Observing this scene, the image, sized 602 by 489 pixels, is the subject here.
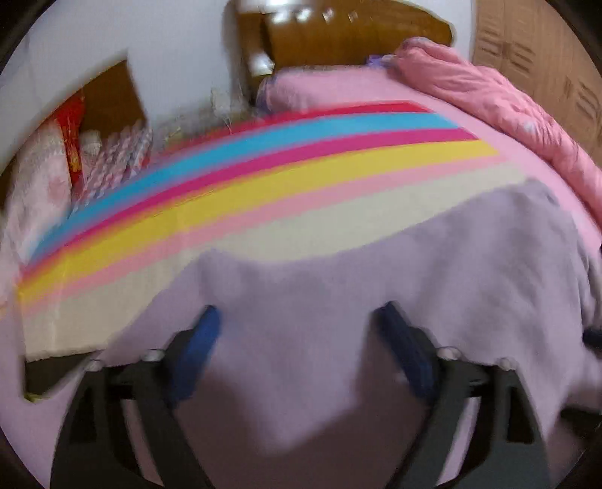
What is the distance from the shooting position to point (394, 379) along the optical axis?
0.084 metres

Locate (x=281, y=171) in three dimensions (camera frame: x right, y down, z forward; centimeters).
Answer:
(-1.5, -6.5, 19.5)

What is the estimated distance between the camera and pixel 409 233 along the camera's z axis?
0.454 ft

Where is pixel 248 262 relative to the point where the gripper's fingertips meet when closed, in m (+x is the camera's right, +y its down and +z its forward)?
(-0.028, -0.025, 0.001)

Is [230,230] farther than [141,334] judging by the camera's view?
Yes

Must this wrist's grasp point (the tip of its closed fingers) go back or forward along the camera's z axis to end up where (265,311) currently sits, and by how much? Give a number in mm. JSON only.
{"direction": "back", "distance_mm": 22}

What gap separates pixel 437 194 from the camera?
0.166 meters

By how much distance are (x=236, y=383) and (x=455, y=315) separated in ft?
0.374

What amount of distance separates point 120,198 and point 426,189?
306 mm

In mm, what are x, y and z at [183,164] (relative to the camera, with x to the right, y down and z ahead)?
(-127, -90, 223)

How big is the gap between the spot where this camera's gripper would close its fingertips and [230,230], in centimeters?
7.0

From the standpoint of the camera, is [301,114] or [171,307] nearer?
[171,307]

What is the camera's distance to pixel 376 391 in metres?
0.081

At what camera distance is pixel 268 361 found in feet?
0.303

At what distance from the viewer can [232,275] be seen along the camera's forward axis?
0.404 ft

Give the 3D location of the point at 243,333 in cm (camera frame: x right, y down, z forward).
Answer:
(-2.6, 4.1, 10.1)

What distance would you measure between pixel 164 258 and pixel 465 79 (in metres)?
1.080

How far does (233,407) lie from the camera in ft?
0.257

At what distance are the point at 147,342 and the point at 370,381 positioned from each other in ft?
0.371

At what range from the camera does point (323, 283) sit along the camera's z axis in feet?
0.386

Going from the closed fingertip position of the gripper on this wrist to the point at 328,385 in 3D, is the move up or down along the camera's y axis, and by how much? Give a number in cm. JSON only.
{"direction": "down", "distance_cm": 2.4}

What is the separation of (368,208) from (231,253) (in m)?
0.099

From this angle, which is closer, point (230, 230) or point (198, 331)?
point (198, 331)

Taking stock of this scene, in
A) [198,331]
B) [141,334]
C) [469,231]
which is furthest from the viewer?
[469,231]

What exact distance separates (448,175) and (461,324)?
153mm

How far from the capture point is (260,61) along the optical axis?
93.4 centimetres

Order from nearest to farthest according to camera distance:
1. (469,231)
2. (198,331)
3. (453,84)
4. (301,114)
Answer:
(198,331) → (469,231) → (301,114) → (453,84)
